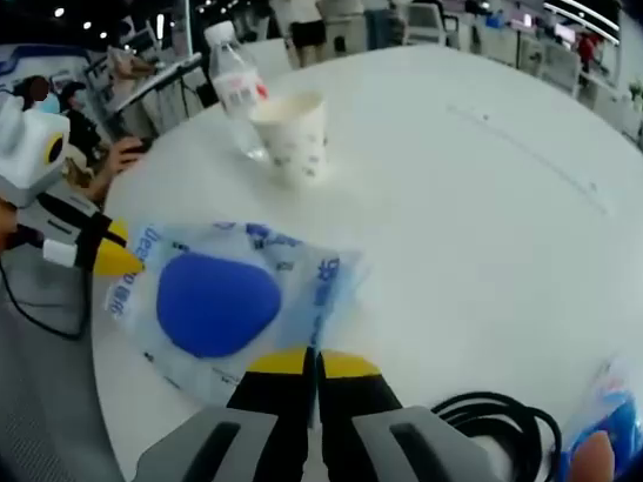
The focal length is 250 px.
please estimate depth for the point at (343, 155)
Measure in centimetres. Round it. Spell it out.
=> twenty-seven centimetres
I'd like the distance from the camera to the point at (355, 211). Measure in centimetres. Round it. Spell it out.
=> twenty-one centimetres
If you measured straight from the point at (211, 154) to the point at (339, 332) with a ruler, what would you get (centimetres)? Round it. Spell it out.
=> thirty-two centimetres
How far does the point at (460, 133) lie from the point of view of this shot (centimetres)? Round it. Spell it out.
=> twenty-seven centimetres
depth from camera for the point at (350, 129)
Measure in centimetres. Round it. Spell it out.
=> thirty centimetres
Not the pixel distance, the real one: how far is the point at (205, 401) from the point at (350, 129) (centimetres)? Round it. Spell it out.
=> thirty-three centimetres
